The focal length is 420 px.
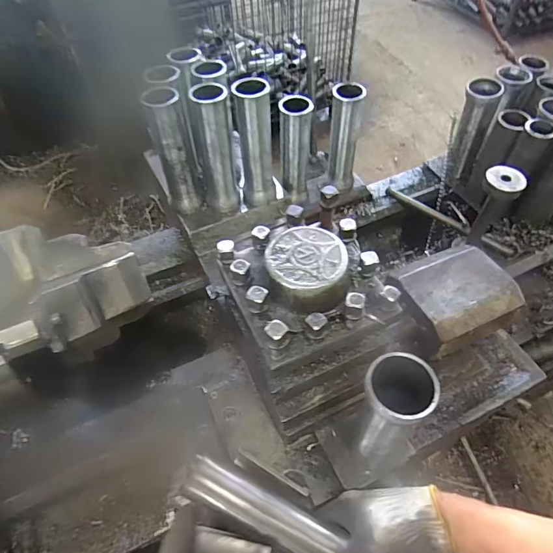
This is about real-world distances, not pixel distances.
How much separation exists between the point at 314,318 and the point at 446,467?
1152mm

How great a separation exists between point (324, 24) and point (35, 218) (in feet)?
5.570

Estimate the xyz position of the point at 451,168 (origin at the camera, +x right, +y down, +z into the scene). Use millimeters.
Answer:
(340, -211, 809)

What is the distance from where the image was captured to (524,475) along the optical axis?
127.7 cm

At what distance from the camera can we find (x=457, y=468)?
4.176 ft

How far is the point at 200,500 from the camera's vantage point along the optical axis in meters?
0.381

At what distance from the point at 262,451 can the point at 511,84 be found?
27.65 inches

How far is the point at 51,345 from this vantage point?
425 millimetres

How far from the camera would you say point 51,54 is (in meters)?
1.996

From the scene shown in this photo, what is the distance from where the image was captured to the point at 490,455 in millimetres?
1284

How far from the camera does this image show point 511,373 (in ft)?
1.880

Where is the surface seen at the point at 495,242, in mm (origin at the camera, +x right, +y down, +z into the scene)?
(386, -60, 732)

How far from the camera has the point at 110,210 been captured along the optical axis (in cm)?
189.2

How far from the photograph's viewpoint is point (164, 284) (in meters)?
0.697

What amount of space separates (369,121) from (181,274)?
1946 mm

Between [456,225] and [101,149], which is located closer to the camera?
[456,225]

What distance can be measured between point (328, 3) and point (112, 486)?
7.210 ft

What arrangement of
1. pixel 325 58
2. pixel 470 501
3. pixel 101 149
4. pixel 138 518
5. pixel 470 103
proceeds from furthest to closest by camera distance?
pixel 325 58 → pixel 101 149 → pixel 470 103 → pixel 138 518 → pixel 470 501

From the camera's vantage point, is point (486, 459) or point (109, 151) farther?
point (109, 151)

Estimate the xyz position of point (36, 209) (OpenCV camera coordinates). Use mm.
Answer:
(-1159, -322, 2008)

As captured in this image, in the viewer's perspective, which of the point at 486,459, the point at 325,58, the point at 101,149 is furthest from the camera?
the point at 325,58

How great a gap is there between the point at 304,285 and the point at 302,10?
2.137m

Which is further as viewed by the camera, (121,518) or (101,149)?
(101,149)
